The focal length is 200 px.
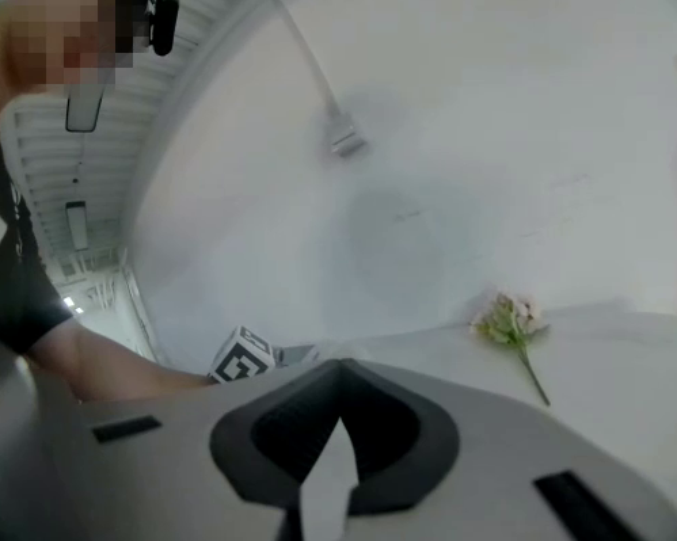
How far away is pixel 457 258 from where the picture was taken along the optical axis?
468mm

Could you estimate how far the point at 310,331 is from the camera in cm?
74.3

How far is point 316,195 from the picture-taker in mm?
598

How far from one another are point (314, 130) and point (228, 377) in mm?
652

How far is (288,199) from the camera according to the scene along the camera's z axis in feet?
2.127

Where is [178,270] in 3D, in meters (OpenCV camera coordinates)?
(-1.097, 0.015, 1.200)

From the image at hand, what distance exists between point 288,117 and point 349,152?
0.276m

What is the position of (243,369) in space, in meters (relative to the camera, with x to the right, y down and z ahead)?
(-0.118, 0.126, 0.233)

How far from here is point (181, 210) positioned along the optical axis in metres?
1.016

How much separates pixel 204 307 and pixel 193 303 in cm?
15.5

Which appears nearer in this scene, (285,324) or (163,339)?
(285,324)

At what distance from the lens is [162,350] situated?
2123 mm

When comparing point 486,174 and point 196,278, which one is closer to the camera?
point 486,174

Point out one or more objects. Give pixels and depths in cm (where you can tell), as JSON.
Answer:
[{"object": "flower", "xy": [513, 326], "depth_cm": 32.5}, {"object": "plain white wall", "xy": [470, 157], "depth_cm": 39.6}, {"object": "tabletop", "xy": [658, 374]}]

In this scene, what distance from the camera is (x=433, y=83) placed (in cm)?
37.4

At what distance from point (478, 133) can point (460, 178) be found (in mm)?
121

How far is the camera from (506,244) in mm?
407

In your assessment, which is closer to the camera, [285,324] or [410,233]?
[410,233]
